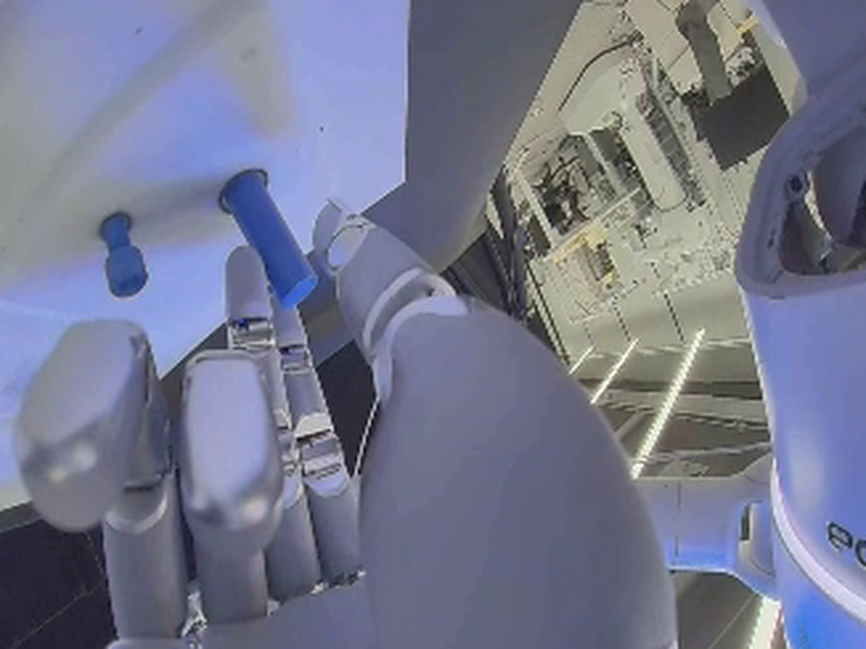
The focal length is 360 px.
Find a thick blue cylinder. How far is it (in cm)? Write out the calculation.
Location: (244, 197)
Edges: (236, 178), (305, 294)
Size in the image = sqrt((305 - 236)^2 + (294 - 178)^2) = 135 px
Real size ≈ 4.5 cm
Depth = focal length * real size / size in the image = 360 * 4.5 / 135 = 12.0 cm
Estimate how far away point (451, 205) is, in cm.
35.6
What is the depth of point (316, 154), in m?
0.150
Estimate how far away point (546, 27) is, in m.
0.163
